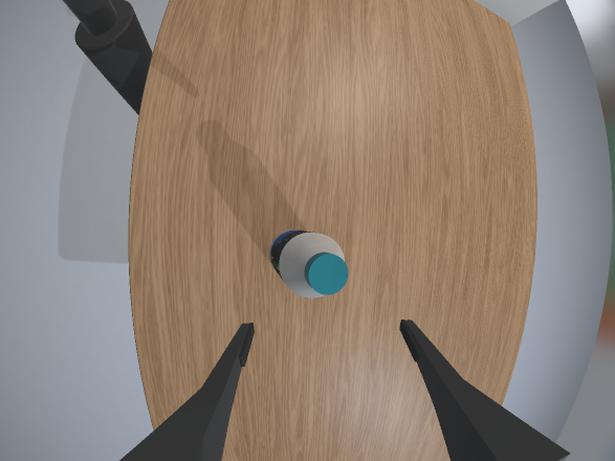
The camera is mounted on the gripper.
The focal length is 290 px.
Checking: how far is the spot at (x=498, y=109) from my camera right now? The camera is separated from the spot at (x=498, y=109) by 411 millimeters.
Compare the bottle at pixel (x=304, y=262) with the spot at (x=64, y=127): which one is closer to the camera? The bottle at pixel (x=304, y=262) and the spot at (x=64, y=127) differ in depth, and the closer of them is the bottle at pixel (x=304, y=262).
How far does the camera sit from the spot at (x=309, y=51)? In this image, the depth of the spot at (x=309, y=51) is roughly 325 millimeters.
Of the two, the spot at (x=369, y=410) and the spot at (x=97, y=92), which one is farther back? Of the pair the spot at (x=369, y=410) and the spot at (x=97, y=92), the one farther out is the spot at (x=97, y=92).
